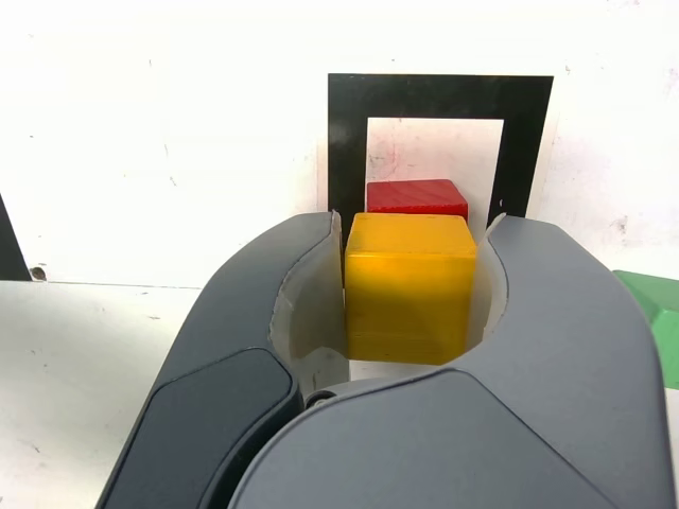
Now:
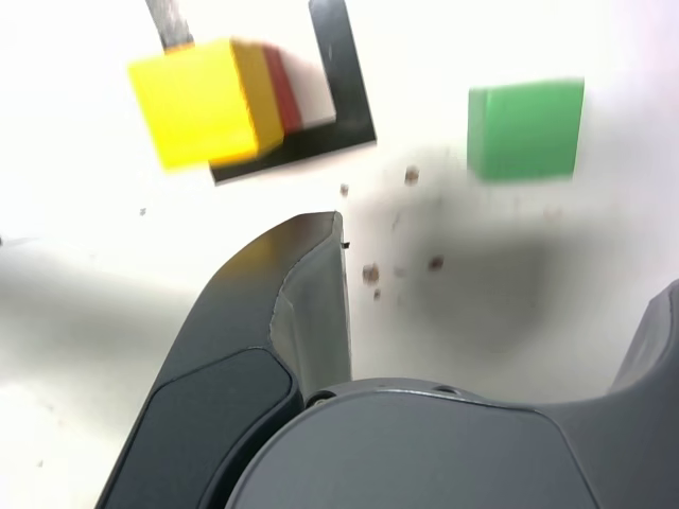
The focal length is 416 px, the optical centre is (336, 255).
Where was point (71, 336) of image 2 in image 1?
[93, 386]
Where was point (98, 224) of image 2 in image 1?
[174, 288]
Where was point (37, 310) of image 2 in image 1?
[61, 353]
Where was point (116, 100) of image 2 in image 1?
[250, 176]
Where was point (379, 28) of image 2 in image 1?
[558, 194]
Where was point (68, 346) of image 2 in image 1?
[85, 394]
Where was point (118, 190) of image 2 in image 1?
[213, 262]
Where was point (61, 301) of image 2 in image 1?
[95, 351]
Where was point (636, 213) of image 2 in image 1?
out of view
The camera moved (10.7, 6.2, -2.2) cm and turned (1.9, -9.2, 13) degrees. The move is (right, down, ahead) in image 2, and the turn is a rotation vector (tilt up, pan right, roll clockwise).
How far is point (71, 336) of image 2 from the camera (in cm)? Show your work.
In image 1: (93, 386)
Lens distortion: small
Corrected for the turn = (93, 386) rotated by (-1.9, 9.2, -13) degrees = (207, 433)
Parallax in x = 207 - 71 = 136 px
Pixels from centre = 207 - 336 = -129 px
Depth = (focal length * move right - pixels from centre * move ahead) / parallax = (416 * 10.7 - (-129) * (-2.2)) / 136 = (4451.2 - 283.8) / 136 = 4167.4 / 136 = 30.6 cm
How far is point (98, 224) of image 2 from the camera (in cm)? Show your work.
In image 1: (174, 288)
Lens distortion: small
Corrected for the turn = (174, 288) rotated by (-1.9, 9.2, -13) degrees = (258, 327)
Parallax in x = 258 - 98 = 160 px
Pixels from centre = 258 - 336 = -78 px
Depth = (focal length * move right - pixels from centre * move ahead) / parallax = (416 * 10.7 - (-78) * (-2.2)) / 160 = (4451.2 - 171.6) / 160 = 4279.6 / 160 = 26.7 cm
